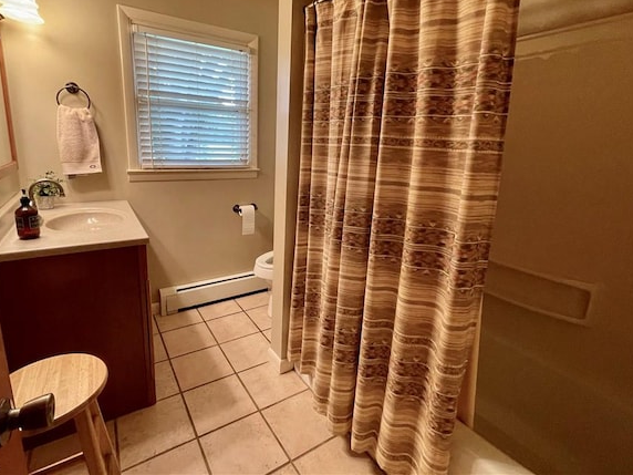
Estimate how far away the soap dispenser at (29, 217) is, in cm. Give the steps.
Edges: (24, 189), (23, 240)
Actual size ≈ 21.5 cm
Size in pixels = sqrt((24 - 23)^2 + (240 - 189)^2) = 51 px
Focal length ≈ 320 px
Distance = focal length * actual size / size in pixels = 320 * 21.5 / 51 = 134.9 cm
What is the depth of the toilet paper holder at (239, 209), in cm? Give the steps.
Edges: (232, 209), (257, 208)
Actual size ≈ 21.5 cm
Size in pixels = sqrt((257 - 232)^2 + (209 - 208)^2) = 25 px
Distance = focal length * actual size / size in pixels = 320 * 21.5 / 25 = 275.2 cm
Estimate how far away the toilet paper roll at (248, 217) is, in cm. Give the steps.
Edges: (248, 204), (247, 235)
Actual size ≈ 25.3 cm
Size in pixels = sqrt((248 - 247)^2 + (235 - 204)^2) = 31 px
Distance = focal length * actual size / size in pixels = 320 * 25.3 / 31 = 261.2 cm
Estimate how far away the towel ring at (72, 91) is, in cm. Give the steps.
Edges: (55, 98), (90, 98)
Actual size ≈ 22.1 cm
Size in pixels = 90 - 55 = 35 px
Distance = focal length * actual size / size in pixels = 320 * 22.1 / 35 = 202.1 cm
